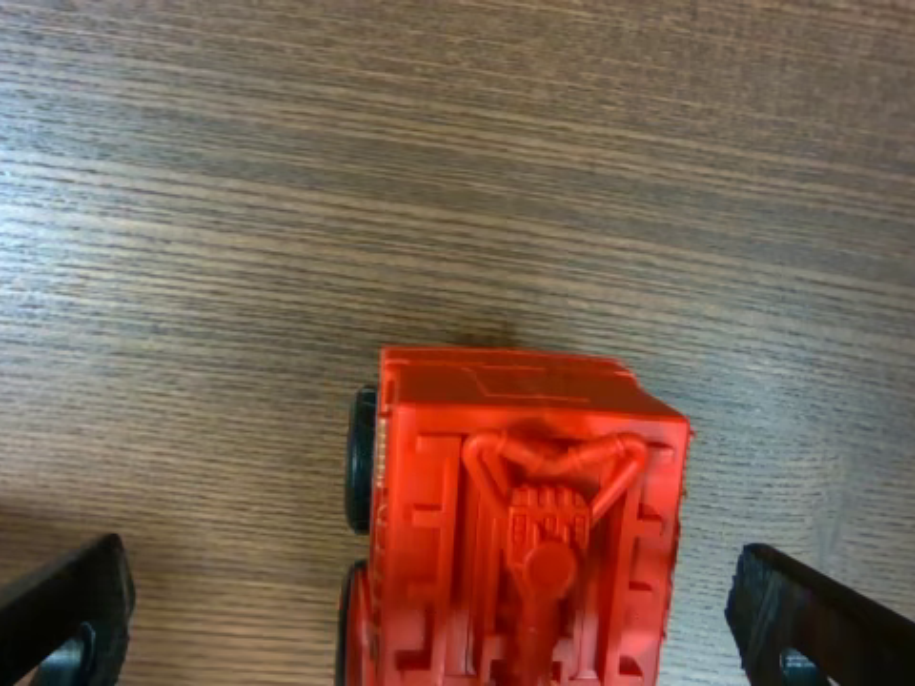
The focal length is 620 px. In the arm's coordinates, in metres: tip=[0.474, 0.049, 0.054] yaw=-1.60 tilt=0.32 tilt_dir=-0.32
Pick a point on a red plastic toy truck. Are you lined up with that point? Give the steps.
Red plastic toy truck: at (515, 469)
Spot straight below the gripper: (439, 567)
Error right in the picture ≈ 0.010 m
Error up in the picture ≈ 0.018 m
Picture right, in the arm's axes = (cos(yaw), sin(yaw)) = (cos(-1.60), sin(-1.60)) = (-0.029, -1.000)
Picture up, in the arm's axes = (-sin(yaw), cos(yaw)) = (1.000, -0.029)
Move = error right × picture right + error up × picture up = 0.010 × (-0.029, -1.000) + 0.018 × (1.000, -0.029) = (0.018, -0.011) m
New position = tip + move = (0.474, 0.049) + (0.018, -0.011) = (0.492, 0.038) m
Distance to move = √(0.018² + (-0.011)²) = 0.021 m
Lined up (within 0.02 m)? 0.021 ≥ 0.02, so no
